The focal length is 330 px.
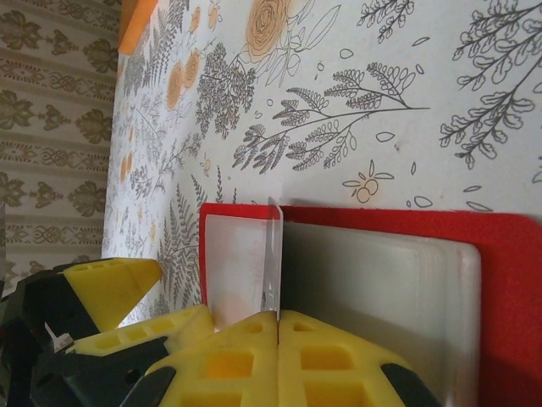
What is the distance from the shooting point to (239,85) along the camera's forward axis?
0.597ft

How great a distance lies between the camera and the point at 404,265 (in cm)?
8.4

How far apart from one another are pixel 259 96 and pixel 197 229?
97 mm

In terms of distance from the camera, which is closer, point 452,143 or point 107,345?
point 452,143

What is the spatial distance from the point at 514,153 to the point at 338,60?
0.069m

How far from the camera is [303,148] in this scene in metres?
0.131

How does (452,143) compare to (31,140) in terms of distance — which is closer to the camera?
(452,143)

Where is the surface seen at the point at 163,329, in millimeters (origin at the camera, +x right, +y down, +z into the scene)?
(-50, 57, 149)

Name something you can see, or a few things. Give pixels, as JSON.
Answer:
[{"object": "credit card", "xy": [272, 254]}]

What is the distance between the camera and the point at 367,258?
94mm

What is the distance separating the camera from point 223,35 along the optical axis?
0.207 m

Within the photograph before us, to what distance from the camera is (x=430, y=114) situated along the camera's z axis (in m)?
0.087

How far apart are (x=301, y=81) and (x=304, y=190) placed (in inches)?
1.79

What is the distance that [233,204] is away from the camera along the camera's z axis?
0.542ft

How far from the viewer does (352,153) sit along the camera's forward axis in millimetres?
109

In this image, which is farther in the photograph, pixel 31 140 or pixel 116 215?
pixel 31 140

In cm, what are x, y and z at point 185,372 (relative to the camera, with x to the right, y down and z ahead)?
(-1.7, 3.2, 6.2)

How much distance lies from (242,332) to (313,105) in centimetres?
8.8
